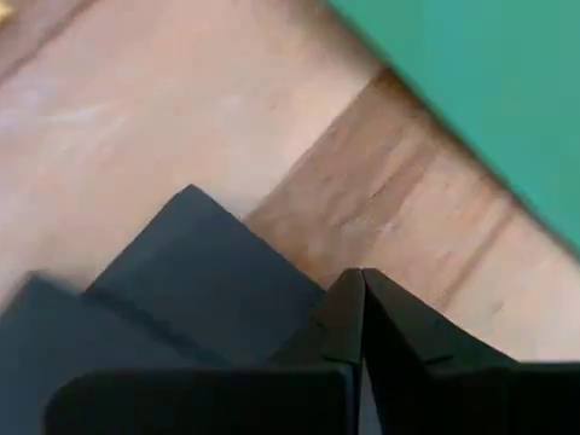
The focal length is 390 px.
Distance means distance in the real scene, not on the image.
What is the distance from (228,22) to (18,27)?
0.178 ft

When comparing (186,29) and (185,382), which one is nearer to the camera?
(185,382)

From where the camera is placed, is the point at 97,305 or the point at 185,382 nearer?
the point at 185,382

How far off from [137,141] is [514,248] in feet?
0.365

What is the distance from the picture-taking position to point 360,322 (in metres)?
0.073

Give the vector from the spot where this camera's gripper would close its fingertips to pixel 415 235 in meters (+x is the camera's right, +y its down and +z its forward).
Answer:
(0.014, -0.015, 0.002)

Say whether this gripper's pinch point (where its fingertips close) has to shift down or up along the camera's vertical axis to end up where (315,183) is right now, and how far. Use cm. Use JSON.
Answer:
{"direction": "up", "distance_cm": 3.0}

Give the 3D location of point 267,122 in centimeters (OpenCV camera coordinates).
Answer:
(-0.6, -2.6, 11.0)

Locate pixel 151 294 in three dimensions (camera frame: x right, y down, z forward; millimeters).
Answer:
(-36, 20, 107)

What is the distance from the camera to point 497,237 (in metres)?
0.110

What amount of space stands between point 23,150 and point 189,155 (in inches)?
1.64

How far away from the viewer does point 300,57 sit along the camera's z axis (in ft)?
0.367

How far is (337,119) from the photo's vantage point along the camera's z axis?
11.1 centimetres

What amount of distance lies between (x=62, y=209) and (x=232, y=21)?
6.8 cm

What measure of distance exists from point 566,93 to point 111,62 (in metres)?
0.133

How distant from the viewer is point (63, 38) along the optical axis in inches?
4.35

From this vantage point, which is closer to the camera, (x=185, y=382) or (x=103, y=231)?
(x=185, y=382)

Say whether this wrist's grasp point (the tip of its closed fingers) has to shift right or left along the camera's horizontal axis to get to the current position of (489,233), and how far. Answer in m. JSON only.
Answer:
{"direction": "right", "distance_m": 0.038}

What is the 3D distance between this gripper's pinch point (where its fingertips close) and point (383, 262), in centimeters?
0.9

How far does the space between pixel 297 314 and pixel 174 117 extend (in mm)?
63

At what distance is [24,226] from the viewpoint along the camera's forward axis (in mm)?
107

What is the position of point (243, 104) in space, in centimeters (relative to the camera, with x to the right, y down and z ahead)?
(-1.3, -3.1, 11.1)

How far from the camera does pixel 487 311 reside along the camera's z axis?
10.9cm

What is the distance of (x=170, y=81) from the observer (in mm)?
110

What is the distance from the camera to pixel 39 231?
0.107 m
